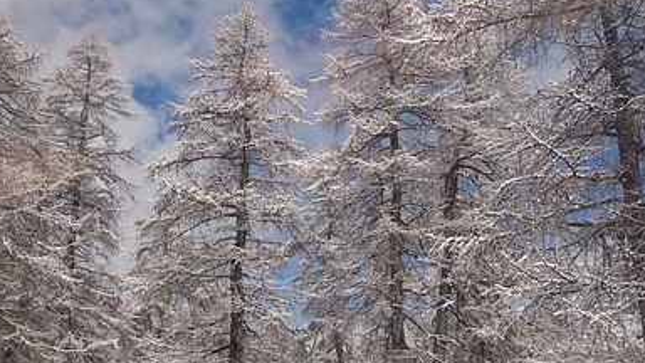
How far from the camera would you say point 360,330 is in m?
12.1

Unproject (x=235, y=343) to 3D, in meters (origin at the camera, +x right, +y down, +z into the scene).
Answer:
(-1.98, 3.74, 12.75)

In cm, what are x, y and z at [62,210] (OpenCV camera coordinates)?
(-704, 82, 1549)

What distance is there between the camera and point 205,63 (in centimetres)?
1459

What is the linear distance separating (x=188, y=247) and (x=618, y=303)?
9898mm

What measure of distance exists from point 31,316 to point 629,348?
1250cm

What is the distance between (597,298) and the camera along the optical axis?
5.18m

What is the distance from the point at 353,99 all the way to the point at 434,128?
6.22 ft

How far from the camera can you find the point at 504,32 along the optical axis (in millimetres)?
7146

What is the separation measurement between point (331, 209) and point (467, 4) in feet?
22.3

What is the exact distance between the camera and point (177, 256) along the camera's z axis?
13.0 metres

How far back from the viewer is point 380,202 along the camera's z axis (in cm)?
1228

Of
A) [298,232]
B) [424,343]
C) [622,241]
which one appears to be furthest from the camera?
[298,232]

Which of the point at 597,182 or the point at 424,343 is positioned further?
the point at 424,343

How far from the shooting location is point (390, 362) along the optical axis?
34.5 feet

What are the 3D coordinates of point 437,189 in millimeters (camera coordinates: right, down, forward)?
(2636, 179, 12580)

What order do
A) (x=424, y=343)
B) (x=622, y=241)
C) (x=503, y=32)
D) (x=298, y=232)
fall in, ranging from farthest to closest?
1. (x=298, y=232)
2. (x=424, y=343)
3. (x=503, y=32)
4. (x=622, y=241)

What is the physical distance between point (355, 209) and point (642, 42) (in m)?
7.09

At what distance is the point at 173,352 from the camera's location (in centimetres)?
1238

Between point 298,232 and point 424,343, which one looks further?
point 298,232

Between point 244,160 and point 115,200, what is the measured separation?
6.98 meters

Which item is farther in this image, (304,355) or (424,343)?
(304,355)

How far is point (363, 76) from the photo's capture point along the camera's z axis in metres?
13.5
